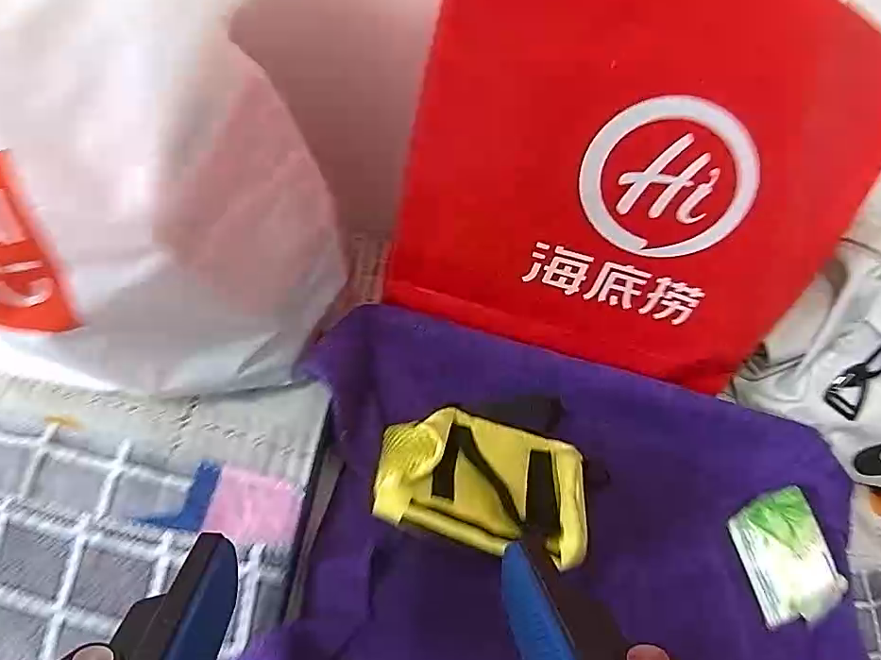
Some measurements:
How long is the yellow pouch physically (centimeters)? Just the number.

10.1

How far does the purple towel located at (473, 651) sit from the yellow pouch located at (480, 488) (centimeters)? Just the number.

7.5

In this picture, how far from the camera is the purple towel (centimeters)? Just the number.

23.7

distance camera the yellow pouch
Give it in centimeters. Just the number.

26.4

